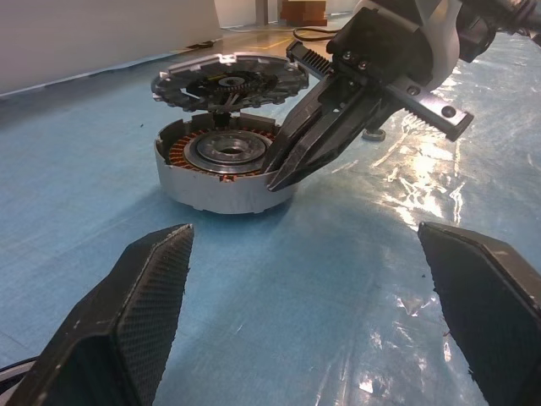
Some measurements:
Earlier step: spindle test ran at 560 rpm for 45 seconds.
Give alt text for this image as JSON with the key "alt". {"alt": "Black robotic gripper beside an opened round motor-like part on a glossy blue surface"}
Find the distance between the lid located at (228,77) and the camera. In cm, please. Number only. 17.6
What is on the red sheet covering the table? The sheet is blue, not red, and a round motor-like part with copper-coloured windings sits on it.
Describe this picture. A black robotic gripper reaches toward an open, round motor-like part on a shiny blue surface, with two dark gripper fingers in the foreground.
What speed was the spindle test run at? The spindle test was run at 560 rpm.
